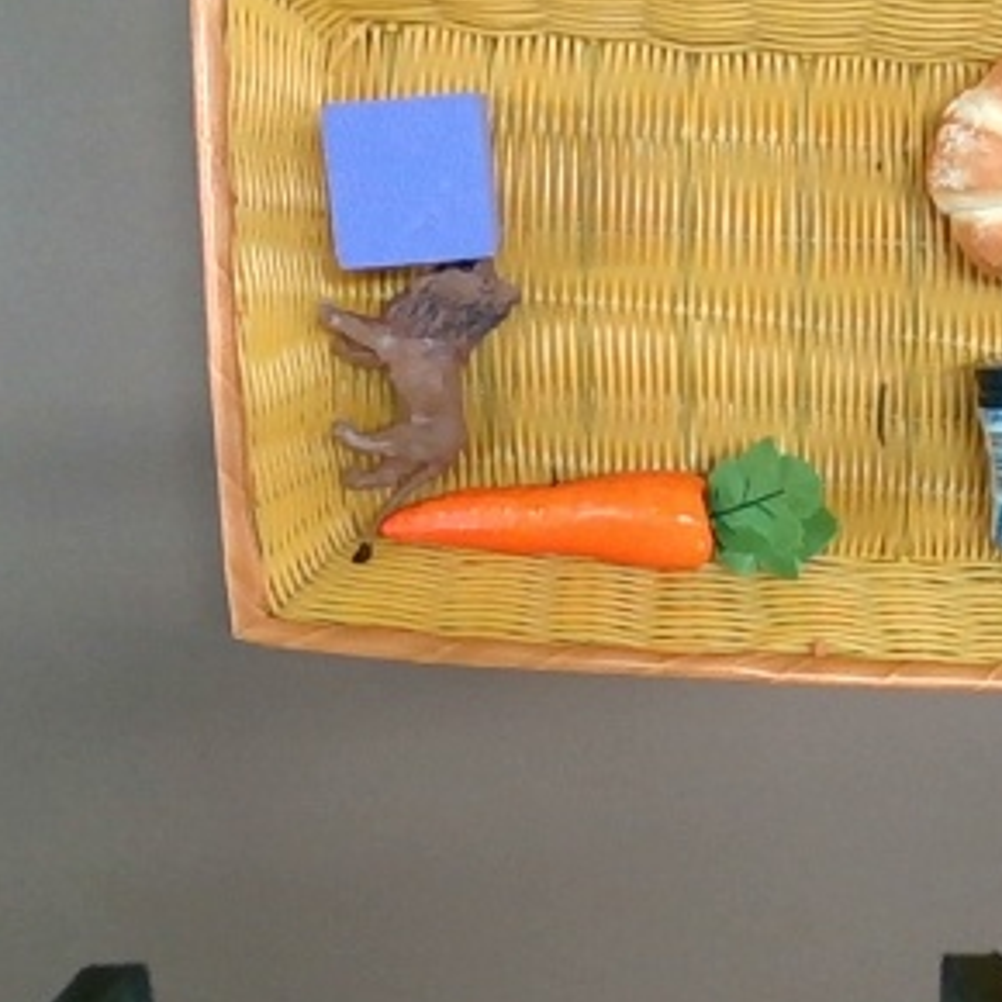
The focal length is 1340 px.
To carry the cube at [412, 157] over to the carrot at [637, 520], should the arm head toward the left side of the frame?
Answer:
no
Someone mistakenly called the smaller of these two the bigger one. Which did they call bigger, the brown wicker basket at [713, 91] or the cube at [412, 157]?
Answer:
the cube
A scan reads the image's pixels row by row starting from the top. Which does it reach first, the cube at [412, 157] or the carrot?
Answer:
the cube
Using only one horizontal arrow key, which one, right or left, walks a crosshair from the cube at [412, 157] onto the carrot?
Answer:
right
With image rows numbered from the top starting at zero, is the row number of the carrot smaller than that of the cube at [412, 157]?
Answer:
no
